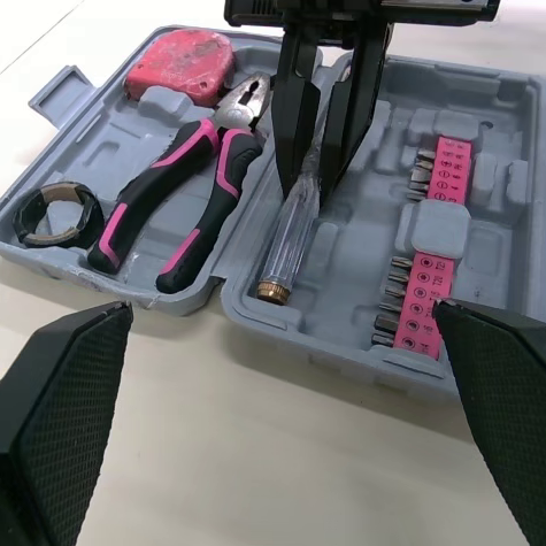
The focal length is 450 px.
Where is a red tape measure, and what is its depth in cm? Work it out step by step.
Pixel: (178, 63)
Endpoints: (137, 60), (233, 71)
Span in pixels = √((233 - 137)² + (71 - 60)²) = 97 px
Real span ≈ 6.2 cm
Depth = focal length × real span / span in pixels = 450 × 6.2 / 97 = 28.8 cm
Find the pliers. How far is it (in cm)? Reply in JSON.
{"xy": [212, 225], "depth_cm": 20.4}
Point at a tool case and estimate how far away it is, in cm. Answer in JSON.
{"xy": [509, 218], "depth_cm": 20.0}
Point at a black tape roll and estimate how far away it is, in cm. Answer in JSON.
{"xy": [56, 212], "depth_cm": 23.1}
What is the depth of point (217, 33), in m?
0.293
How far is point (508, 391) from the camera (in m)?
0.074
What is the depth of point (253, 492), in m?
0.157
